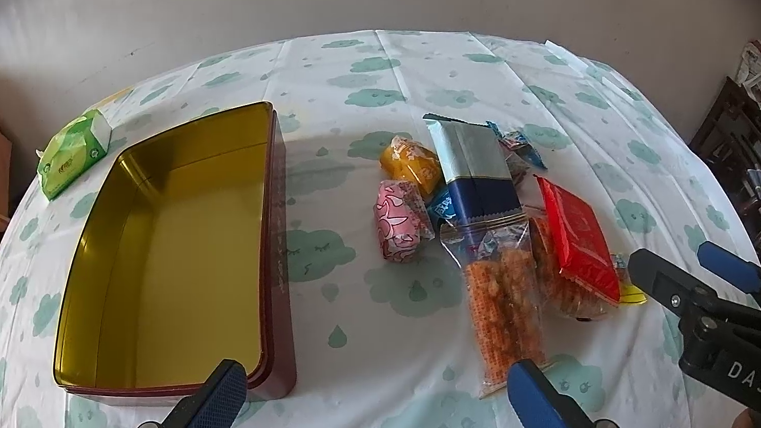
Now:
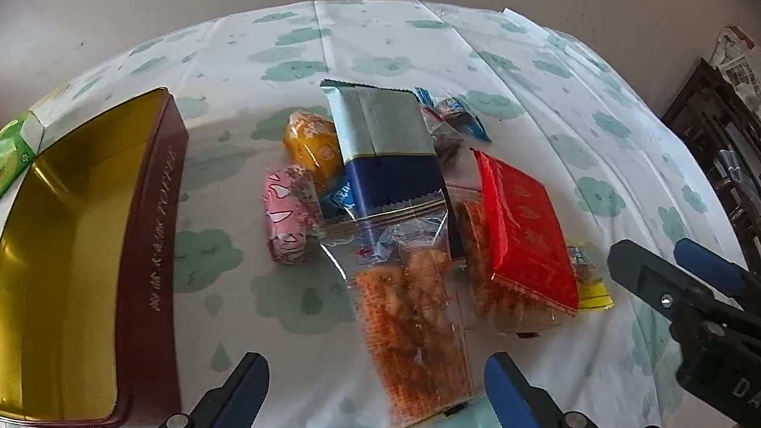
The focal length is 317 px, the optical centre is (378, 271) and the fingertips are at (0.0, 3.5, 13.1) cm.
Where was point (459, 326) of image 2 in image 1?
[538, 307]
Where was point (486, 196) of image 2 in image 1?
[549, 213]
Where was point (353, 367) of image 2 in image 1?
[453, 343]
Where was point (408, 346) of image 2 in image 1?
[503, 321]
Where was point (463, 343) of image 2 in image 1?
[540, 321]
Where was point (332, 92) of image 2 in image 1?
[433, 124]
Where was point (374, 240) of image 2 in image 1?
[476, 241]
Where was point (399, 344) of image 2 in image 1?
[497, 319]
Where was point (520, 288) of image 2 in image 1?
[579, 281]
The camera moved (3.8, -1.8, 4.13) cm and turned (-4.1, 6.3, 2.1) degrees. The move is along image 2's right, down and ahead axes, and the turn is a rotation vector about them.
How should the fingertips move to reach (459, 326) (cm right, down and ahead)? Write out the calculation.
Match in image 1: (538, 307)
Lens distortion: significant, but it mostly cancels in the depth
Corrected for the turn = (538, 307) rotated by (4.1, -6.3, -2.1) degrees = (496, 278)
Shift in y = 278 - 326 = -48 px
Pixels from centre = 278 - 271 = 7 px
Depth = (focal length * move down - pixels from centre * move ahead) / shift = (317 * (-1.8) - 7 * 4.13) / (-48) = (-570.6 - 28.91) / (-48) = -599.51 / (-48) = 12.5 cm
Right of the camera = (x - centre x) * depth / focal length = (459 - 378) * 12.5 / 317 = 3.2 cm
Down from the camera = (y - centre y) * depth / focal length = (326 - 271) * 12.5 / 317 = 2.2 cm
From the fingertips = (right, down, depth) - fingertips = (3.2, 2.2, 12.5) - (0.0, 3.5, 13.1) = (3.2, -1.3, -0.6) cm
Between the fingers? maybe
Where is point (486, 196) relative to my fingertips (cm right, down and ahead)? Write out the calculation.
Match in image 1: (549, 213)
Lens distortion: too large to triangulate
Depth by eye: about 16.9 cm
Right of the camera: about 6.1 cm
Down from the camera: about -4.3 cm
From the fingertips = (right, down, depth) - fingertips = (6.1, -4.3, 16.9) - (0.0, 3.5, 13.1) = (6.1, -7.8, 3.8) cm
Between the fingers? no
